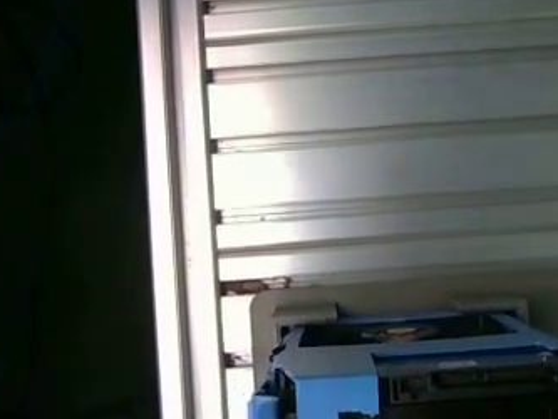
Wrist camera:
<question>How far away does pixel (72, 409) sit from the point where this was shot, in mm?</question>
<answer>1223 mm.</answer>
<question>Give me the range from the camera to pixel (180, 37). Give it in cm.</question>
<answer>37.7 cm.</answer>
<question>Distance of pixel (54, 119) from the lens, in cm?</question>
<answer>123.4 cm.</answer>
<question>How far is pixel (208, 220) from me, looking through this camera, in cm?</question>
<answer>37.4 cm.</answer>
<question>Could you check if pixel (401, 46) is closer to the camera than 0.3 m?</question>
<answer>No.</answer>
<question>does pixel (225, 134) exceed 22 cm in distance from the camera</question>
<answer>Yes.</answer>
